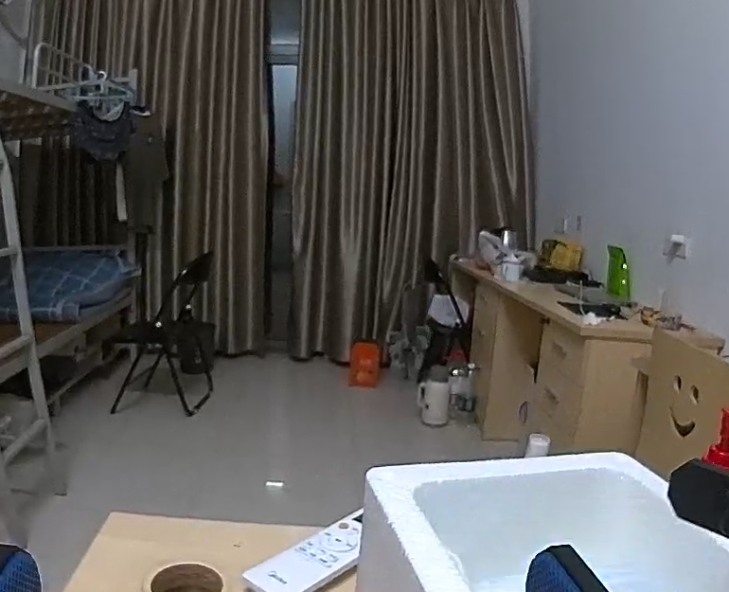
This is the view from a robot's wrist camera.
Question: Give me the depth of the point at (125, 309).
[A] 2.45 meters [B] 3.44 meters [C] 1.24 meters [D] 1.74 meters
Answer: [B] 3.44 meters

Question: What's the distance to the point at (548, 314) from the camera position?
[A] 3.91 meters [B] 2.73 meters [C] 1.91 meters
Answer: [C] 1.91 meters

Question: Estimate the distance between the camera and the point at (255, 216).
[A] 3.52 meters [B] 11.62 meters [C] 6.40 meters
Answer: [A] 3.52 meters

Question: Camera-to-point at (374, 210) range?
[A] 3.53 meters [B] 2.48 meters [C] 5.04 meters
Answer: [A] 3.53 meters

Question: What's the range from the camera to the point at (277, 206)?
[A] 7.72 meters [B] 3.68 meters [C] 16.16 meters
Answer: [B] 3.68 meters

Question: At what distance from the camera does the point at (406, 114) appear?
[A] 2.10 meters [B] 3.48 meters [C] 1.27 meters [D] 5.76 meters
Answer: [B] 3.48 meters

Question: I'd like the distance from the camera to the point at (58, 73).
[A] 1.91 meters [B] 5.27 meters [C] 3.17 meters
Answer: [C] 3.17 meters

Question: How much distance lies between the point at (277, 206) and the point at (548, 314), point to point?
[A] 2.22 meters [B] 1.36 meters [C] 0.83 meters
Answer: [A] 2.22 meters

